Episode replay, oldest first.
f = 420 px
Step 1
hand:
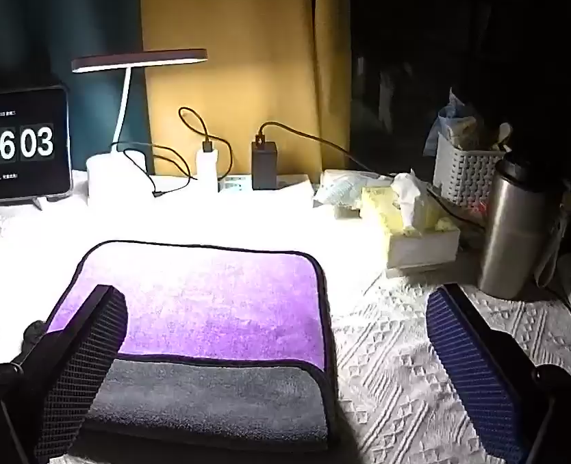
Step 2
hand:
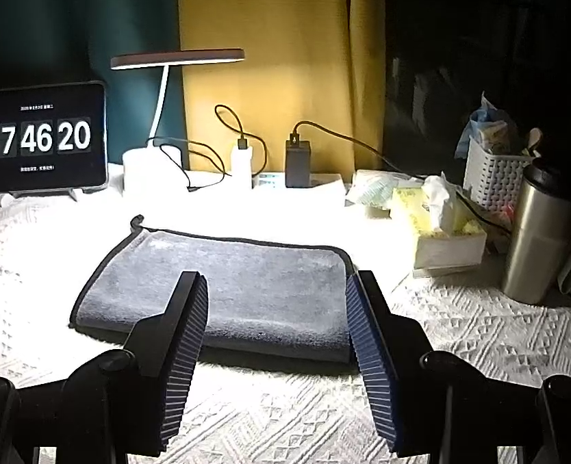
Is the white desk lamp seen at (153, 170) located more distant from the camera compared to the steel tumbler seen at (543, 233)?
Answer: yes
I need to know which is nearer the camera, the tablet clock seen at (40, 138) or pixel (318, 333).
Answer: pixel (318, 333)
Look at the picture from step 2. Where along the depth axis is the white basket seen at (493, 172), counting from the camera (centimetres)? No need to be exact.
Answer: 58 cm
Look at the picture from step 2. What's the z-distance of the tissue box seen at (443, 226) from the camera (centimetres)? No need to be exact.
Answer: 47 cm
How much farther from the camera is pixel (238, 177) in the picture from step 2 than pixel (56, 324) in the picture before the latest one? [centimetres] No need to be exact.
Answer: 24 cm
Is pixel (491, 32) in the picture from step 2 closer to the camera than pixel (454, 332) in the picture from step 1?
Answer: no
